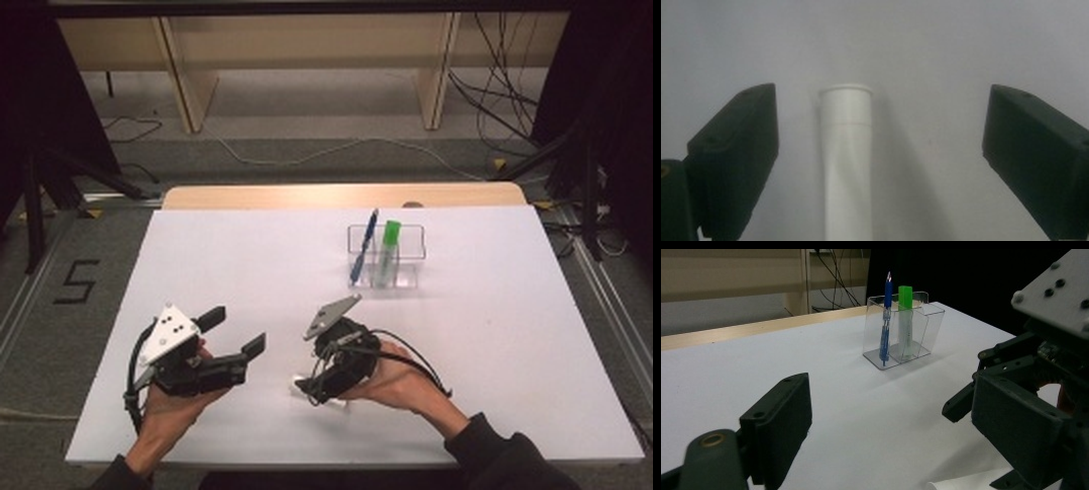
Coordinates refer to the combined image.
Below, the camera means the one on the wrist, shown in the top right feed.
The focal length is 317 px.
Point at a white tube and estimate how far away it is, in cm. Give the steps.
Location: (848, 160)
Opposite edges: (824, 170), (871, 169)
Span in pixels = √((871 - 824)² + (170 - 169)²) = 47 px
Actual span ≈ 2.0 cm
Depth = focal length × actual span / span in pixels = 317 × 2.0 / 47 = 13.5 cm
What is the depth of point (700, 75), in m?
0.179
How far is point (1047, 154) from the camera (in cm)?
7.3
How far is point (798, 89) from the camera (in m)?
0.173
